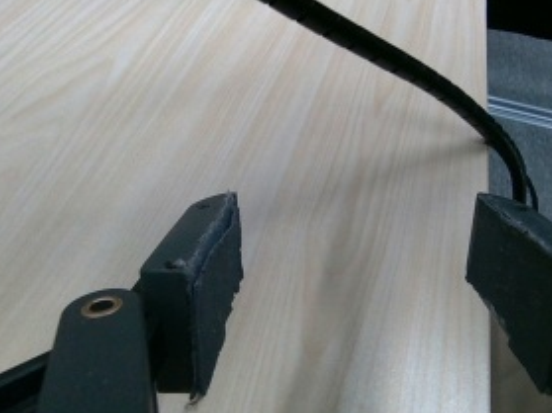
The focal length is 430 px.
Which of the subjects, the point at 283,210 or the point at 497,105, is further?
the point at 497,105

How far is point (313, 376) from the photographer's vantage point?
0.162 metres

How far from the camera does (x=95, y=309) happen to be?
0.234 feet

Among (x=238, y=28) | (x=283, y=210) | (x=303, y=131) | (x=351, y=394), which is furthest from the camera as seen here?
(x=238, y=28)

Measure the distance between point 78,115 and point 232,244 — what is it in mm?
189

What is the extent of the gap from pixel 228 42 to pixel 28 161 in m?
0.142

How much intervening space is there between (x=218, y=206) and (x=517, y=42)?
1748mm

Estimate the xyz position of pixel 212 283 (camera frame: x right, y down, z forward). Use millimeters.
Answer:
(-12, 14, 83)

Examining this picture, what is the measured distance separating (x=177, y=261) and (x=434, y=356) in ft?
0.429

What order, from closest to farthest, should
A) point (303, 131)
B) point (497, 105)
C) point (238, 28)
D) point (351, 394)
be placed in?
point (351, 394), point (303, 131), point (238, 28), point (497, 105)

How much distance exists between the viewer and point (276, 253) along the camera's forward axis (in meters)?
0.194

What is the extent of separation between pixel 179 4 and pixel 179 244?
0.288 meters

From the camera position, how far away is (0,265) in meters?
0.191

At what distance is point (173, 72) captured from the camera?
0.270 metres

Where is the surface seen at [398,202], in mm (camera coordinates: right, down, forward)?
(62, -2, 211)

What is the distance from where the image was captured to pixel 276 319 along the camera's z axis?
176 mm

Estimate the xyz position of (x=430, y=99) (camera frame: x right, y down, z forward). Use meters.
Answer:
(0.097, -0.067, 0.260)

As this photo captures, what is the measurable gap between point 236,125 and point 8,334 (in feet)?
0.463

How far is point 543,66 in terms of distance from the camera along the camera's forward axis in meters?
1.389

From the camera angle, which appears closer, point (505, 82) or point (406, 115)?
point (406, 115)

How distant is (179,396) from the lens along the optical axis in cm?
15.9

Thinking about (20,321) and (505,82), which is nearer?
(20,321)

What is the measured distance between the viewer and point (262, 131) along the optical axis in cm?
24.1
